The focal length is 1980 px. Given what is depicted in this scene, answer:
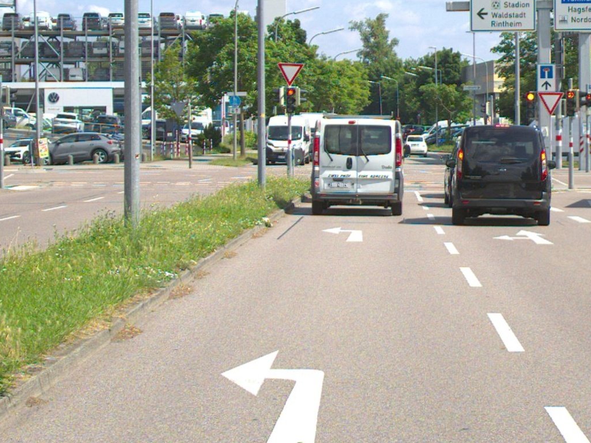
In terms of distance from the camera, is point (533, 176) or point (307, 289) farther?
point (533, 176)

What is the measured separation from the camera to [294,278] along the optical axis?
21.1 meters

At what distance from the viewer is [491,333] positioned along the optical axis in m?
15.5

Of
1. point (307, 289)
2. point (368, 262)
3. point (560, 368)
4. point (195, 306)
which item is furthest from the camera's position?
point (368, 262)

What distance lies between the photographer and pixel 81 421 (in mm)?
10923

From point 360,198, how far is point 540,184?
18.6ft

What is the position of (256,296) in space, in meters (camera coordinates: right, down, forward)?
(-0.37, 0.71, 18.81)

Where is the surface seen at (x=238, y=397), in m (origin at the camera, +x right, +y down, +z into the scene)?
(-0.34, 1.04, 11.80)

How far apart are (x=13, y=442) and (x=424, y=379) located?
3.52m

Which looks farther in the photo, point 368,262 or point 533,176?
point 533,176

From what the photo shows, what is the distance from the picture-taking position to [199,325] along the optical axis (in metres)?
16.2

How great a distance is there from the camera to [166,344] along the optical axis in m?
14.7

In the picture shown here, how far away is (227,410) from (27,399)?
1117 millimetres

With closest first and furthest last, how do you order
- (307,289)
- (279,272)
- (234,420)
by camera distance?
1. (234,420)
2. (307,289)
3. (279,272)

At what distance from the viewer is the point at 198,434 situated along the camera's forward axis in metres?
10.3

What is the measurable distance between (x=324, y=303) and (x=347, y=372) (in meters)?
5.03

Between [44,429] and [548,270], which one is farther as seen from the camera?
[548,270]

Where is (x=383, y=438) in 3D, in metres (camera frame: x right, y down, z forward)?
(0.45, 1.10, 10.17)

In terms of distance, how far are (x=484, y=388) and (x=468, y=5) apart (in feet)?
169

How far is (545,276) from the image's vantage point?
2175 centimetres

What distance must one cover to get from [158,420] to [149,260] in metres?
8.80

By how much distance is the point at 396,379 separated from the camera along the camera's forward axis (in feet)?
41.8

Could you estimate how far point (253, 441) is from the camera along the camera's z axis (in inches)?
401
